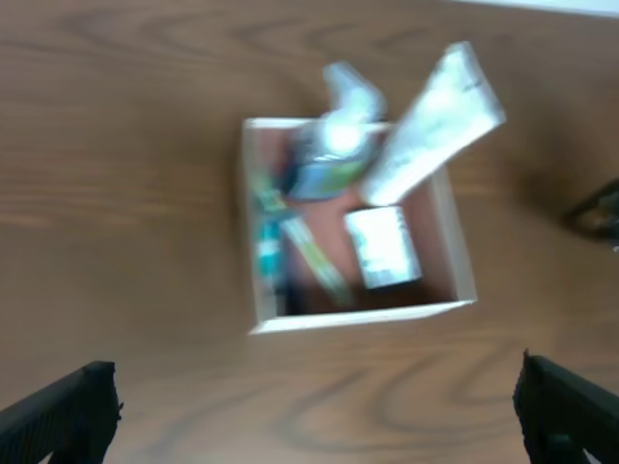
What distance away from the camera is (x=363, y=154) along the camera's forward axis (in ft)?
1.269

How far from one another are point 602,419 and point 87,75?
54.9 centimetres

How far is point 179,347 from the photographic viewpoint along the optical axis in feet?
1.300

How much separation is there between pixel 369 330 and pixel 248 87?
0.325m

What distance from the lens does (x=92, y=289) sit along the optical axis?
39.7 cm

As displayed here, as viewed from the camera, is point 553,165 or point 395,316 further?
point 553,165

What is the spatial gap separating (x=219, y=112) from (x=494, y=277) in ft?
1.255

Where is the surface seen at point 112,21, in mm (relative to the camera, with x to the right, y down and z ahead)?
(-240, -258, 507)

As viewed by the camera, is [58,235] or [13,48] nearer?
[58,235]

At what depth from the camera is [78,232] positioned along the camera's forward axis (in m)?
0.412

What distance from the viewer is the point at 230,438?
0.378 metres

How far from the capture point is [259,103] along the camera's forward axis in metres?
0.513

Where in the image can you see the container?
(364, 316)

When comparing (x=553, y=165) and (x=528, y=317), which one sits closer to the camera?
(x=528, y=317)

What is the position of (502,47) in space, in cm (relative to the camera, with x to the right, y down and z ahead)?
(30.2, -29.0, 65.1)

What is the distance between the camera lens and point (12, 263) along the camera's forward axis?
1.275 feet

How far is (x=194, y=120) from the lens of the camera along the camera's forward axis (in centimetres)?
48.5

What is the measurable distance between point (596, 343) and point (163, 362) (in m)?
0.496
